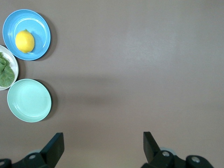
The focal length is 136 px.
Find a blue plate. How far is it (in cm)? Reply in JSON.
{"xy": [39, 33], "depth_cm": 55.9}
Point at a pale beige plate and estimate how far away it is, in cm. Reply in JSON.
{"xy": [15, 66], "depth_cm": 58.1}
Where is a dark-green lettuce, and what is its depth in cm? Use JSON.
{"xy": [5, 74], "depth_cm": 57.9}
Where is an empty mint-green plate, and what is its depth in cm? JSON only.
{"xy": [29, 101], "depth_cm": 61.2}
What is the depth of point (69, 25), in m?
0.55
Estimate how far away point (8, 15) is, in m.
0.56
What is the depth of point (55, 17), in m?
0.55
